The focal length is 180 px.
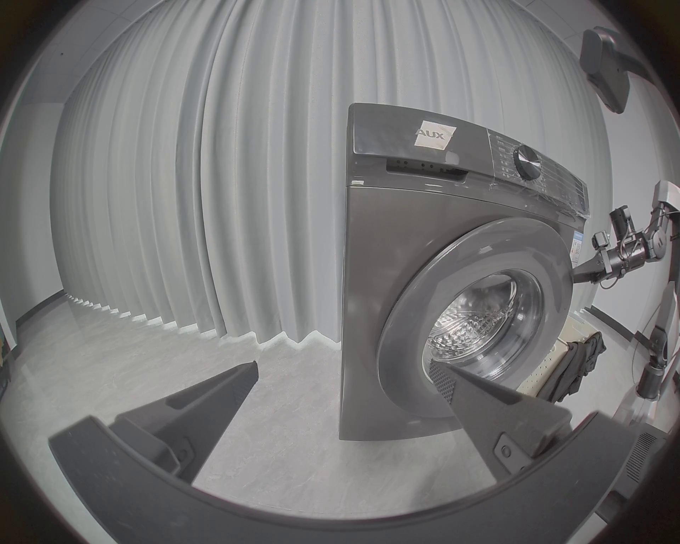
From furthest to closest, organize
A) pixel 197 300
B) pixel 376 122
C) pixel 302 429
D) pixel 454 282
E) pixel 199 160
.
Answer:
pixel 197 300 > pixel 199 160 > pixel 302 429 > pixel 454 282 > pixel 376 122

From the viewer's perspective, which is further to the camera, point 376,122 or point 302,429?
point 302,429

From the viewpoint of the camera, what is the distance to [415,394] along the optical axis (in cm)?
33.4

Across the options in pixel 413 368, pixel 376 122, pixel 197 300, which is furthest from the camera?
pixel 197 300

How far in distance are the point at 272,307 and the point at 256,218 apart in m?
0.45

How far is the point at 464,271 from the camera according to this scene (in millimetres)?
237

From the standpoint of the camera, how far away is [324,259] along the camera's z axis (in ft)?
2.66

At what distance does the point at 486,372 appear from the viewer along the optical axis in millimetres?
348

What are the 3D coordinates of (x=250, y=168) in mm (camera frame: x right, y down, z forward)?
(-379, -437, 672)

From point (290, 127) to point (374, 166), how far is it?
63.4cm

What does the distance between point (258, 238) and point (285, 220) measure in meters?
0.16

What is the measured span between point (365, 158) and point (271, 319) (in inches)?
35.83

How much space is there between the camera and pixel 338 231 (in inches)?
29.78

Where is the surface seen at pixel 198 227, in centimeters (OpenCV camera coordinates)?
(-64.6, -19.9, 70.5)

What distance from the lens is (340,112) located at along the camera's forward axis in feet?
1.93

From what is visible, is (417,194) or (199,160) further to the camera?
(199,160)

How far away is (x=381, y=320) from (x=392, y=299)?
4.2 cm

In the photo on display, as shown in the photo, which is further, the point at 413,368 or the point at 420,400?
the point at 420,400

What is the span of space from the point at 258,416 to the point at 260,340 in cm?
42.7

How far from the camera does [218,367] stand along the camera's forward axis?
0.72 meters

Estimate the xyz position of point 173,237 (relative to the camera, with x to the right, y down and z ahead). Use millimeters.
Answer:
(-867, -177, 750)

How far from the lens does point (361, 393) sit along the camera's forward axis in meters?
0.36

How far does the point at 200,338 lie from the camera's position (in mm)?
888
